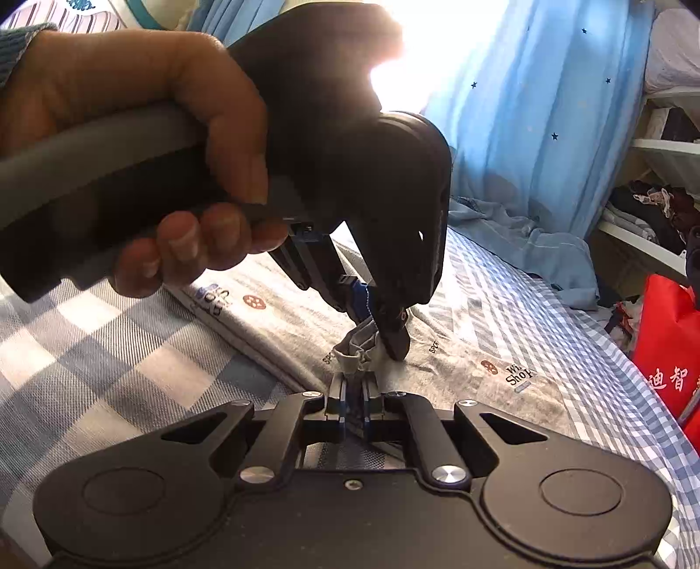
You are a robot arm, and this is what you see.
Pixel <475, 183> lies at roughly 1.340 m from the camera.
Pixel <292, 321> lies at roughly 0.221 m from the camera.
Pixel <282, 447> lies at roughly 0.065 m from the camera.
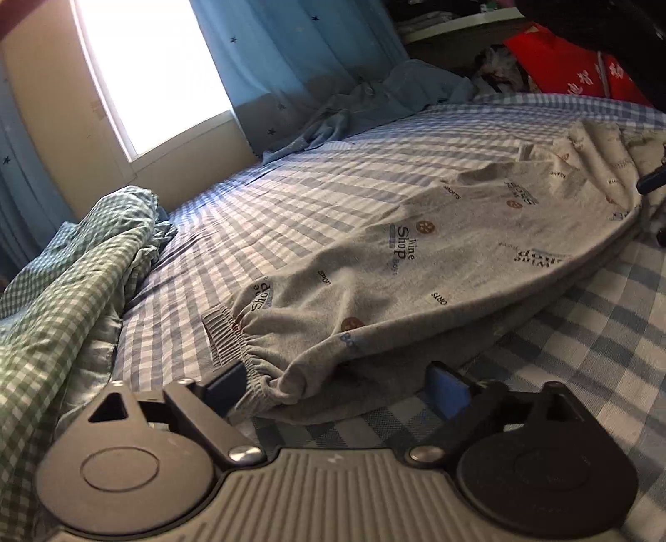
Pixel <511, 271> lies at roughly 0.205 m from the camera.
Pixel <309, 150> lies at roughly 1.030 m from the camera.
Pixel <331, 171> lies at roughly 0.638 m from the camera.
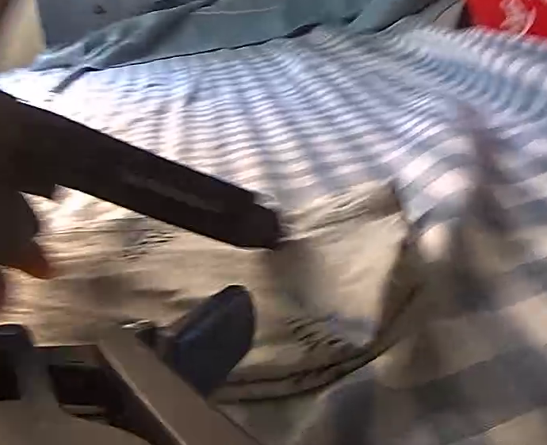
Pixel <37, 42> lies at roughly 1.436 m from the camera.
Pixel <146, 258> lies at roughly 0.277 m from the camera.
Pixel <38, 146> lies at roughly 0.176 m from the camera.
